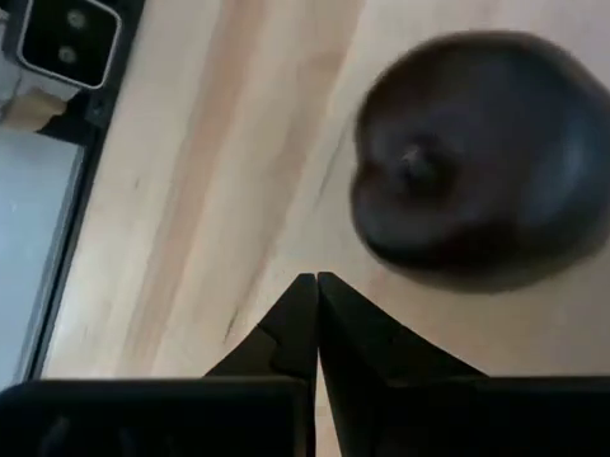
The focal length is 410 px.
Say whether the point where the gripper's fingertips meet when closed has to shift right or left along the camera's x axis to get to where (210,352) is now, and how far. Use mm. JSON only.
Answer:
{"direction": "left", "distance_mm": 46}

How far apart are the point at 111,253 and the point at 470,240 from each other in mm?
201

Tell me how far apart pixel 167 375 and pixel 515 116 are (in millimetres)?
177

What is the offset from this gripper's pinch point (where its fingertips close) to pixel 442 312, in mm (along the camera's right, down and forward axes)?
(36, 8, 16)

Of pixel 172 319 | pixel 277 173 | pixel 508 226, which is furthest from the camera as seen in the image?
pixel 172 319

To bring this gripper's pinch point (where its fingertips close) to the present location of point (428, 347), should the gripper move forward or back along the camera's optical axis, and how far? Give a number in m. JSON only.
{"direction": "back", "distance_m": 0.041}

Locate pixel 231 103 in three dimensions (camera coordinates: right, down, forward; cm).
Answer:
(-3.3, -5.6, 18.3)

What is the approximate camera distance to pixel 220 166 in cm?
18.4

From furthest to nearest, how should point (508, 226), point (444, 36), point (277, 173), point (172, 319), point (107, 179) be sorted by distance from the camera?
1. point (107, 179)
2. point (172, 319)
3. point (277, 173)
4. point (444, 36)
5. point (508, 226)

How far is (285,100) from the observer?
166 millimetres

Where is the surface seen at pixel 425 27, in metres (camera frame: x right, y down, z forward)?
(0.039, -0.066, 0.137)

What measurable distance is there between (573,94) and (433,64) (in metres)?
0.026

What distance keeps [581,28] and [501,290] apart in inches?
2.89

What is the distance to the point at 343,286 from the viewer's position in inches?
3.85

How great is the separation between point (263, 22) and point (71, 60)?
0.105 metres

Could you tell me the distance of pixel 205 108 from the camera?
0.192 meters

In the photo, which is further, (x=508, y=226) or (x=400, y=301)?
(x=400, y=301)

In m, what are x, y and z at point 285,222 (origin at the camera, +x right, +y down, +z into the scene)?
(-0.008, -0.002, 0.161)

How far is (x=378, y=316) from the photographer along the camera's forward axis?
8.0 cm

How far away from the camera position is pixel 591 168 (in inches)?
3.03

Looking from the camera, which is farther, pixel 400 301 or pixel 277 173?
pixel 277 173

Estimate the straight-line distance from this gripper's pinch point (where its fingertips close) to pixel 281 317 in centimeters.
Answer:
3.2

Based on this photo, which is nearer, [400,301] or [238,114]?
[400,301]

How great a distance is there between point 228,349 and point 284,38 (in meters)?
0.131

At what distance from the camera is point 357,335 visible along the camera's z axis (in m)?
0.073

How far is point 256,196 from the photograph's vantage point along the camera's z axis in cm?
17.0

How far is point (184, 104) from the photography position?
201 millimetres
